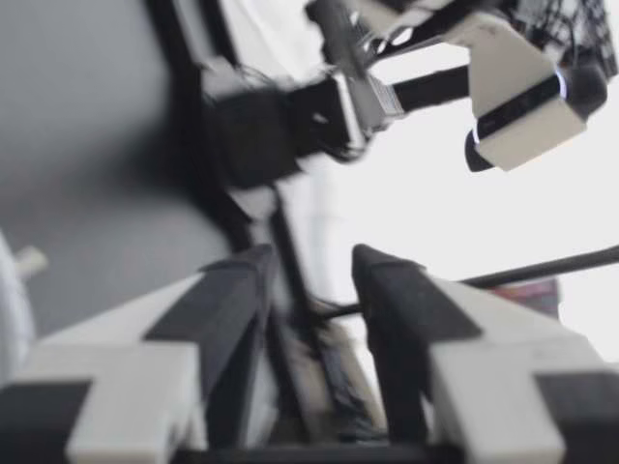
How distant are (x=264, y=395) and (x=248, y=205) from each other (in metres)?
0.210

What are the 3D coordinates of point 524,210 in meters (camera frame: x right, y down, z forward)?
(0.378, -0.036, 1.190)

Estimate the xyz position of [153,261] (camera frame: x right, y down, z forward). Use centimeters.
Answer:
(-14.8, 2.8, 52.0)

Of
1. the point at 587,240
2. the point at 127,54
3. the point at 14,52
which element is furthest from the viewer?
the point at 587,240

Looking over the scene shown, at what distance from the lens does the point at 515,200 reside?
1.190 m

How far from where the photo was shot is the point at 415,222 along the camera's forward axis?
1.207 metres

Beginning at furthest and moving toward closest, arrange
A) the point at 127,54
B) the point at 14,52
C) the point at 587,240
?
the point at 587,240 → the point at 127,54 → the point at 14,52

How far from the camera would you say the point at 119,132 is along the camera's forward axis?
1.735 feet

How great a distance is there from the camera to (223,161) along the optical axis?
66.5 centimetres

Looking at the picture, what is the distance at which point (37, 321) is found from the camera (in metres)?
0.372

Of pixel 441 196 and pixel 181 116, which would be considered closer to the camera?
pixel 181 116

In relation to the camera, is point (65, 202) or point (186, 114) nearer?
point (65, 202)

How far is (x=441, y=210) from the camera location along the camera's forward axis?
1.204 m

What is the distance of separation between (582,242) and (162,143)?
878 millimetres

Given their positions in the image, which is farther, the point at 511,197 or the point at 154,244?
the point at 511,197

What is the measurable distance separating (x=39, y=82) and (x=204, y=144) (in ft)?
0.734

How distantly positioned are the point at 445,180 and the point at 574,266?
0.335 metres

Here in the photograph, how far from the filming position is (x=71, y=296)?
0.408m

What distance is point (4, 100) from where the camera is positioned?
0.404 metres

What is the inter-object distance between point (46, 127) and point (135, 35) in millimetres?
216

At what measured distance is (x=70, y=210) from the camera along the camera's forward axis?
0.433 metres

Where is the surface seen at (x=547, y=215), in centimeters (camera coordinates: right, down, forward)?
(42.1, -2.6, 118.6)

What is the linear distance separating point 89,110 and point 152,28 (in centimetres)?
19.4
